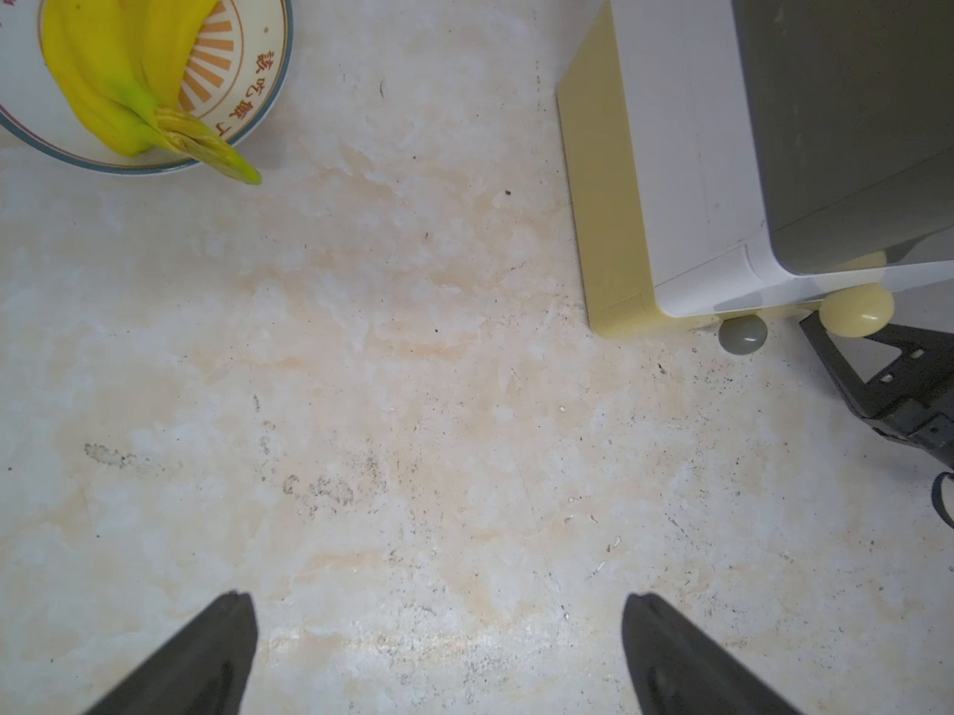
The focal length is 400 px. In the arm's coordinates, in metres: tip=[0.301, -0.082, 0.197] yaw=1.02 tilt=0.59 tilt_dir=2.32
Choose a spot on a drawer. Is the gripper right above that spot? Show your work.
Drawer: pixel (677, 155)
Going straight down, the gripper lands at: (379, 483)
Offset right in the picture: about 0.142 m
Offset up in the picture: about 0.167 m
Picture right, in the arm's axes = (cos(yaw), sin(yaw)) = (cos(1.02), sin(1.02)) = (0.523, 0.852)
Picture up, in the arm's axes = (-sin(yaw), cos(yaw)) = (-0.852, 0.523)
Move = offset right * picture right + offset up * picture up = 0.142 * (0.523, 0.852) + 0.167 * (-0.852, 0.523) = (-0.068, 0.208) m
Goal = tip + move = (0.301, -0.082) + (-0.068, 0.208) = (0.233, 0.126) m
Length of the move = sqrt((-0.068)^2 + 0.208^2) = 0.219 m
Lined up (within 0.02 m)? 0.219 >= 0.02, so no
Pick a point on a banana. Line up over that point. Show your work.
Banana: pixel (113, 79)
Going straight down, the gripper lands at: (379, 483)
Offset right in the picture: about -0.147 m
Offset up in the picture: about 0.210 m
Picture right, in the arm's axes = (cos(yaw), sin(yaw)) = (cos(1.02), sin(1.02)) = (0.523, 0.852)
Picture up, in the arm's axes = (-sin(yaw), cos(yaw)) = (-0.852, 0.523)
Move = offset right * picture right + offset up * picture up = -0.147 * (0.523, 0.852) + 0.210 * (-0.852, 0.523) = (-0.256, -0.015) m
Goal = tip + move = (0.301, -0.082) + (-0.256, -0.015) = (0.045, -0.097) m
Length of the move = sqrt((-0.256)^2 + (-0.015)^2) = 0.256 m
Lined up to begin with (within 0.02 m)? 0.256 >= 0.02, so no
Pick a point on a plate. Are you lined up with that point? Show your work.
Plate: pixel (1, 93)
Going straight down, the gripper lands at: (379, 483)
Offset right in the picture: about -0.231 m
Offset up in the picture: about 0.228 m
Picture right, in the arm's axes = (cos(yaw), sin(yaw)) = (cos(1.02), sin(1.02)) = (0.523, 0.852)
Picture up, in the arm's axes = (-sin(yaw), cos(yaw)) = (-0.852, 0.523)
Move = offset right * picture right + offset up * picture up = -0.231 * (0.523, 0.852) + 0.228 * (-0.852, 0.523) = (-0.315, -0.078) m
Goal = tip + move = (0.301, -0.082) + (-0.315, -0.078) = (-0.014, -0.160) m
Length of the move = sqrt((-0.315)^2 + (-0.078)^2) = 0.325 m
Lined up (within 0.02 m)? 0.325 >= 0.02, so no
